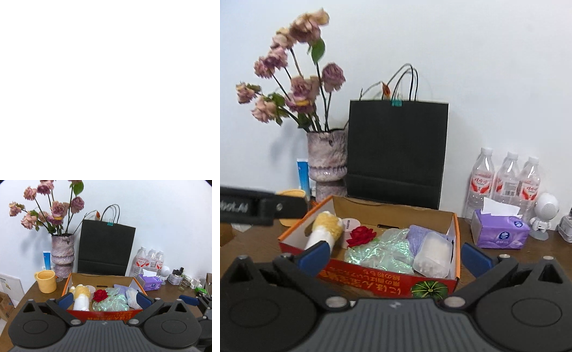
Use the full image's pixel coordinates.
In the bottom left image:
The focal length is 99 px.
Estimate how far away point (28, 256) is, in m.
0.564
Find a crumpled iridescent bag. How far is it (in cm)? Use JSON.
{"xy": [112, 303], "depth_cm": 35.0}
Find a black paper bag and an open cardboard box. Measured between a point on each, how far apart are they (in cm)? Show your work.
Black paper bag: pixel (106, 249), depth: about 46.4 cm
Open cardboard box: pixel (100, 278), depth: about 49.3 cm
Gap across the image: about 14.6 cm
Depth gap = 49.3 - 46.4 = 2.9 cm
Straight-line distance = sqrt(gap across the image^2 + depth gap^2) = sqrt(14.6^2 + 2.9^2) = 14.9 cm
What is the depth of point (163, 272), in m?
0.609
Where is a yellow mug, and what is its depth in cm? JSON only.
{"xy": [45, 281], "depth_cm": 36.8}
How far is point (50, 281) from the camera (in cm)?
38.5
